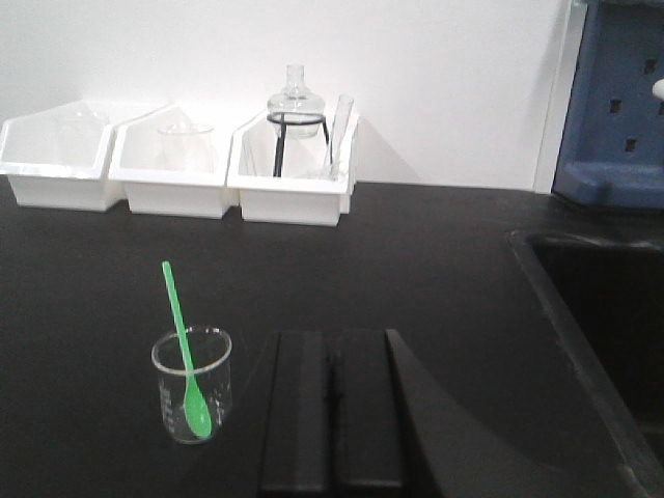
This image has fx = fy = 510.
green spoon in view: yes
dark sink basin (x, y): (607,312)
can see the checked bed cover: no
